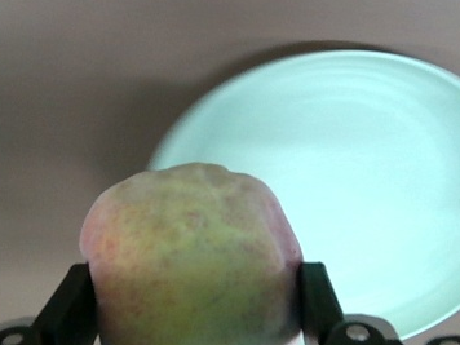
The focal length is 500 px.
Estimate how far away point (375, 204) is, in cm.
31.3
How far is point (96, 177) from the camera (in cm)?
31.2
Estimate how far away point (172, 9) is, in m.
0.27
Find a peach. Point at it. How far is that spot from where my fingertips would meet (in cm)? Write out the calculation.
Where the fingertips would meet: at (199, 290), depth ≈ 16.4 cm
Peach: at (190, 247), depth ≈ 13.6 cm
Forward = object depth - fingertip depth = 13.6 - 16.4 = -2.8 cm
Right of the fingertips ≈ 0.0 cm
Down from the fingertips ≈ -2.2 cm
Straight-line distance = sqrt(forward^2 + right^2 + down^2) = sqrt((-2.8)^2 + 0.0^2 + (-2.2)^2) = 3.6 cm
